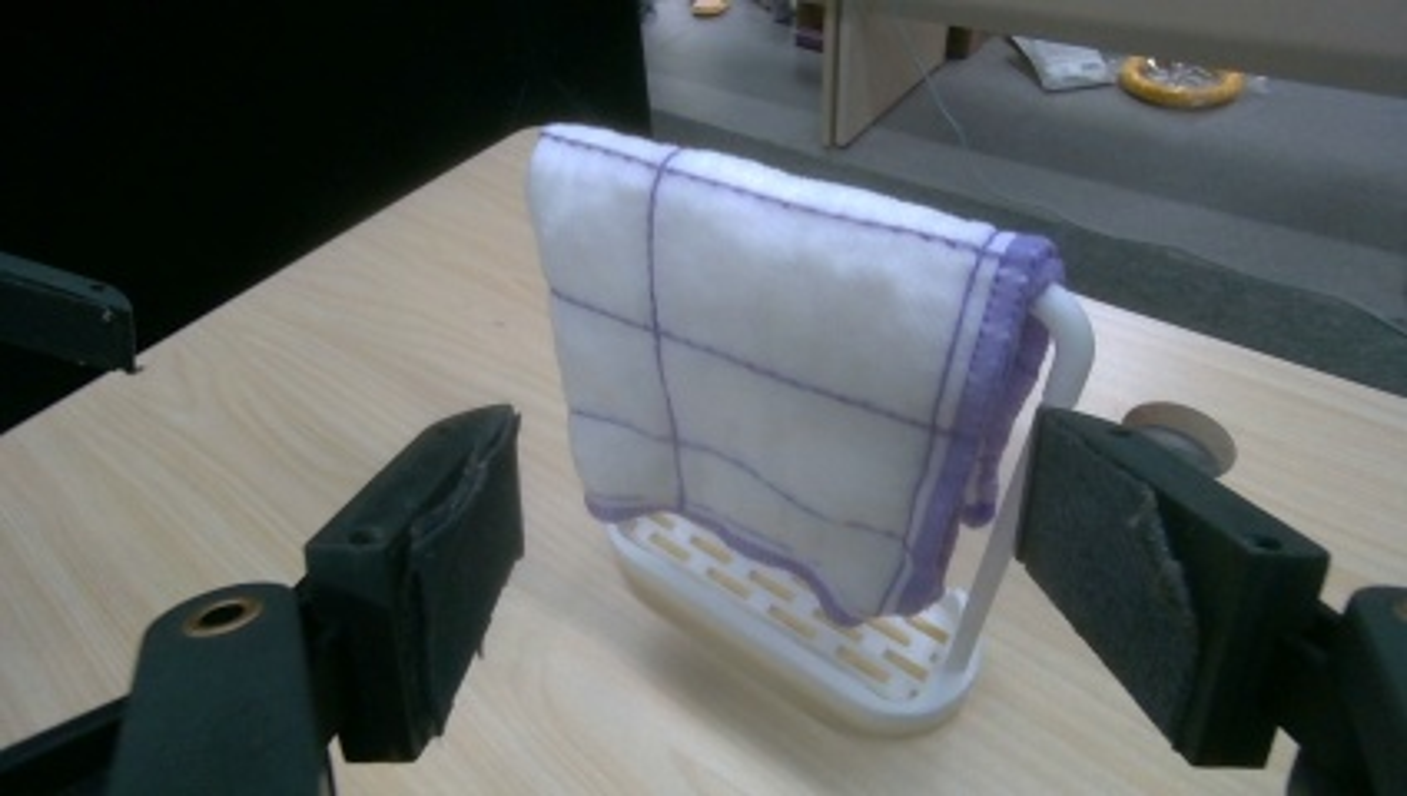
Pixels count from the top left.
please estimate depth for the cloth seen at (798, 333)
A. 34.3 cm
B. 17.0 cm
B.
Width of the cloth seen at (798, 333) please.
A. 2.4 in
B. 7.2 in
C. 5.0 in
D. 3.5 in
C.
